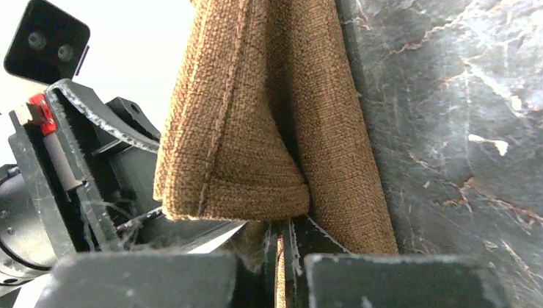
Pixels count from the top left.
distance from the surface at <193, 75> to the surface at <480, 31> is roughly 6.6 cm
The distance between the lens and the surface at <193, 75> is 8.0 cm.
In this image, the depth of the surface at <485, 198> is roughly 7.6 cm.
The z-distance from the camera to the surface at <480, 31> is 6.5 cm.
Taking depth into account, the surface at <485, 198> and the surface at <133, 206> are 15.0 cm apart.
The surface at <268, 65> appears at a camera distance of 10.5 cm.
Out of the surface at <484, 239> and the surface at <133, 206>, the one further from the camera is the surface at <133, 206>.
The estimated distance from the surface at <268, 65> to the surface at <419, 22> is 4.7 cm.
